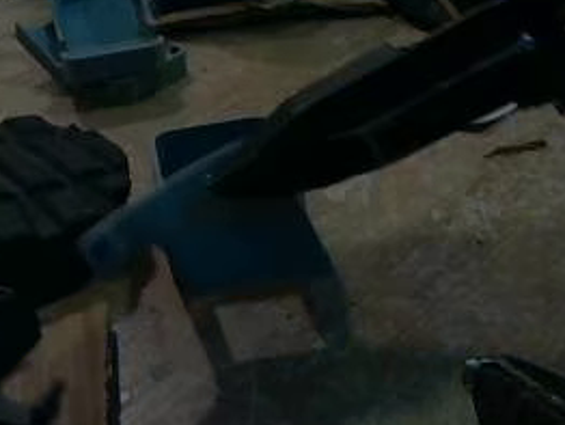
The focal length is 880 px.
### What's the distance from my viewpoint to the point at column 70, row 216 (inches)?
~10.5 in

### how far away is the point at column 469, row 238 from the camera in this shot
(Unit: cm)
~29.0 cm

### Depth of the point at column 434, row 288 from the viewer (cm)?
~26.8 cm

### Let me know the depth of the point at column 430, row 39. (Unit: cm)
~20.0 cm

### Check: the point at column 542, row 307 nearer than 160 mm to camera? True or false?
false

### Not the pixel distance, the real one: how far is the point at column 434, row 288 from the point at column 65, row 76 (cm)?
~21.1 cm

